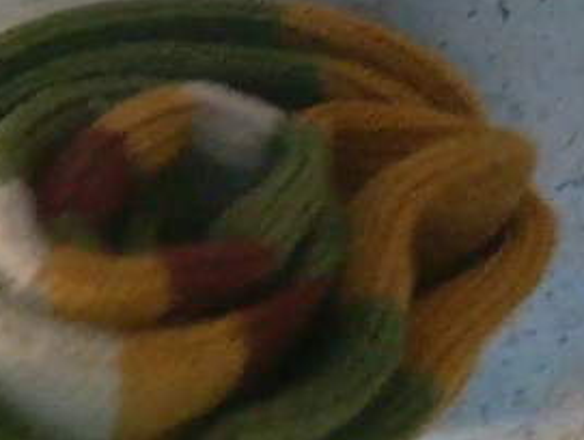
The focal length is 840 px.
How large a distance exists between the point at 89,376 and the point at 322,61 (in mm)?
47

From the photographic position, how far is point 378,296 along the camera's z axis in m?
0.07

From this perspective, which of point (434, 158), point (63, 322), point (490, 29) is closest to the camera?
point (63, 322)

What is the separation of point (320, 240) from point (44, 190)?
0.02m

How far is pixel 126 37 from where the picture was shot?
87 millimetres

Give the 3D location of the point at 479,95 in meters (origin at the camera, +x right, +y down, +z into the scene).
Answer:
(0.025, -0.017, 0.116)

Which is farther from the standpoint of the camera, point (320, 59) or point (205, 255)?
point (320, 59)

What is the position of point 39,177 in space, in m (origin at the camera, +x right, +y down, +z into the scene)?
(-0.022, -0.004, 0.070)

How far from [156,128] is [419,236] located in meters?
0.03

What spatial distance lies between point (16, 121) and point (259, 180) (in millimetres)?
23

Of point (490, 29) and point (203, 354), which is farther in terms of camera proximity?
point (490, 29)

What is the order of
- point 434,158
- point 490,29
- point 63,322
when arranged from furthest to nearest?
point 490,29
point 434,158
point 63,322

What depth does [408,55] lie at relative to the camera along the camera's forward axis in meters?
0.10

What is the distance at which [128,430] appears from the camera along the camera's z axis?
63 mm

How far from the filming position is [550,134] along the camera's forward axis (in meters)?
0.12

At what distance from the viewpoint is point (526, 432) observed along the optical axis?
0.18 meters

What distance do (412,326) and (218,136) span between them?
0.084ft

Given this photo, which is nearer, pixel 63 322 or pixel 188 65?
pixel 63 322

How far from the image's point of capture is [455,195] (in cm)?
8.4

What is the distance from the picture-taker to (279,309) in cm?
6.9

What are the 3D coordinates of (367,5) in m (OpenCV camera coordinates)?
(0.009, -0.026, 0.103)

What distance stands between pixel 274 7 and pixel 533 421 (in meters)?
0.11

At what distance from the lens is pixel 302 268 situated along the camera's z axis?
0.07 metres
